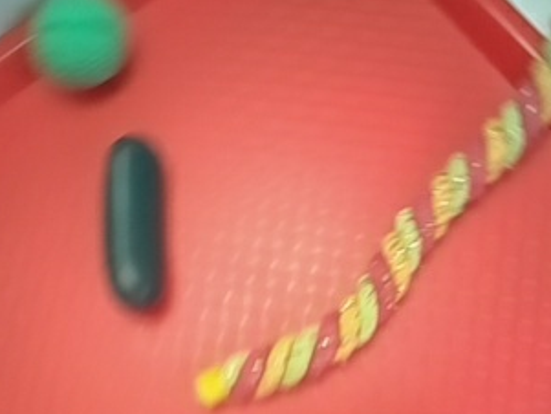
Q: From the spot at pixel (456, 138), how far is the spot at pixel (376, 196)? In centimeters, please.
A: Around 4.4 centimeters
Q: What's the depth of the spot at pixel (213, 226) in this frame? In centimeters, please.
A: Around 26.0 centimeters
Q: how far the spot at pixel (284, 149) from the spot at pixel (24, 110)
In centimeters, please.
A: Around 12.2 centimeters
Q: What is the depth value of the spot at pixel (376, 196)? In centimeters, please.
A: Around 26.0 centimeters
